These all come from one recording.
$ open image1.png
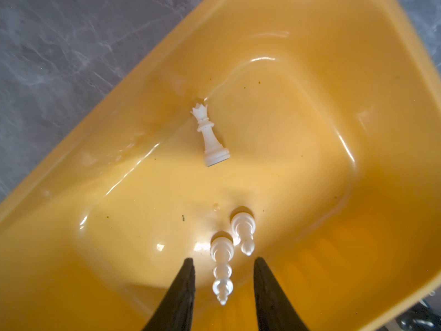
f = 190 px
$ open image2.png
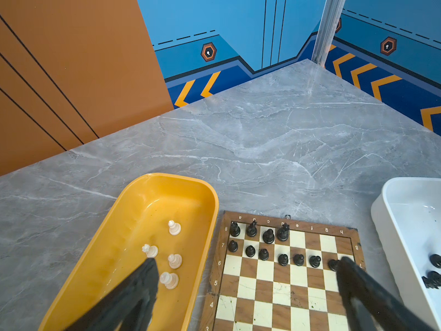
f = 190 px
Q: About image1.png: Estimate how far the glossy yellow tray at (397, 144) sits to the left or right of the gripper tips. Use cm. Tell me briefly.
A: Close to 9.8 cm right.
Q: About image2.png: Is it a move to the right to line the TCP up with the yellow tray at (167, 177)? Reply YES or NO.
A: NO
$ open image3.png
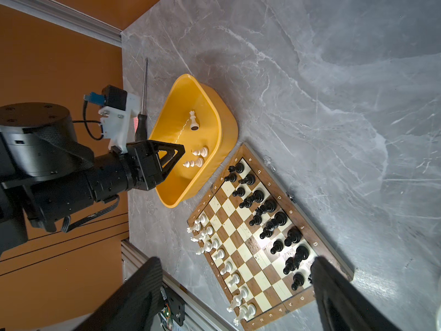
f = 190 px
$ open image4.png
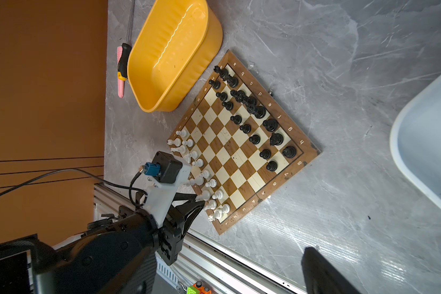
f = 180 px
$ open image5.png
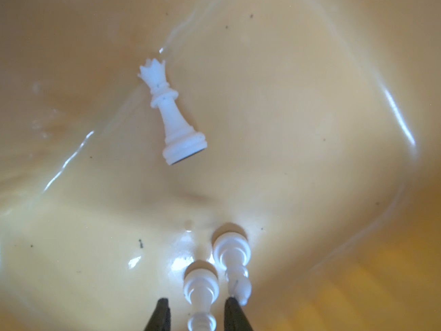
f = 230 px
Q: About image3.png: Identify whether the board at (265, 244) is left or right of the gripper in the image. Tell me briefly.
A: Right.
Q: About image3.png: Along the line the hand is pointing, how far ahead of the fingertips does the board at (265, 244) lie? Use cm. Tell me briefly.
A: Around 15.7 cm forward.
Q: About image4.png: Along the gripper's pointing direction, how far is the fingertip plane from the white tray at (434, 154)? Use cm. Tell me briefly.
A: Close to 11.7 cm.
